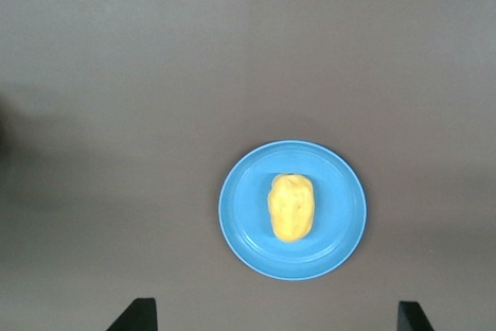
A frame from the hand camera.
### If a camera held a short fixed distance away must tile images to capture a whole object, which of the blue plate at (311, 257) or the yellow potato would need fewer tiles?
the yellow potato

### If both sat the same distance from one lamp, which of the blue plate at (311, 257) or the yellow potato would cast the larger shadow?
the blue plate

